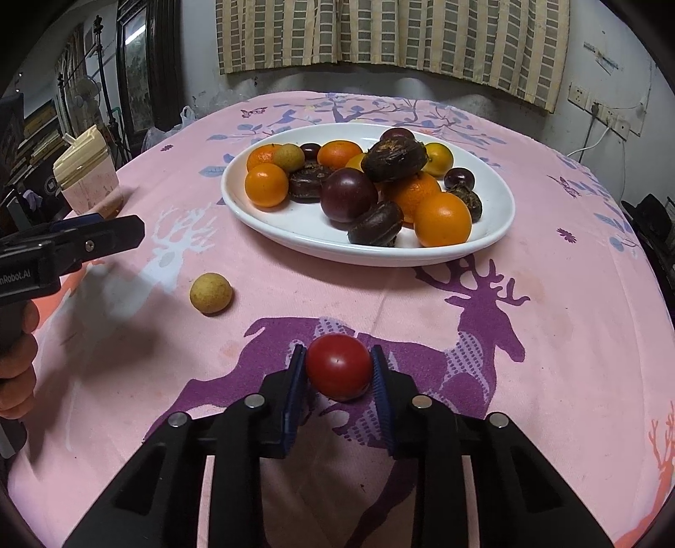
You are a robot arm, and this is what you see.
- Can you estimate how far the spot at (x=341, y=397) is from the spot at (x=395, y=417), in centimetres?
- 3.8 centimetres
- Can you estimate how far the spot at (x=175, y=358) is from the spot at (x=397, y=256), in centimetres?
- 13.8 centimetres
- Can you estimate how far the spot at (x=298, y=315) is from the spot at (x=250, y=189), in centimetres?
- 10.7 centimetres
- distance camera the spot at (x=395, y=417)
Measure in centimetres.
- 7.4 centimetres
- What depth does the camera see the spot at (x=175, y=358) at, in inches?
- 5.0 inches
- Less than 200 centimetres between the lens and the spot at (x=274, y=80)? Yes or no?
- Yes
